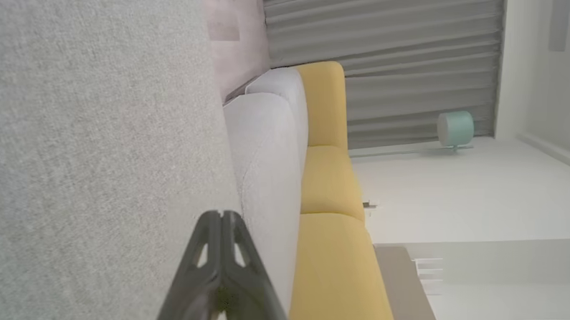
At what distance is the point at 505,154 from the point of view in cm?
268.7

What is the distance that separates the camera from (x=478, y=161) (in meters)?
2.60

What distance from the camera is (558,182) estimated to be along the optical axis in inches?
88.19

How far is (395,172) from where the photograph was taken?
100.04 inches
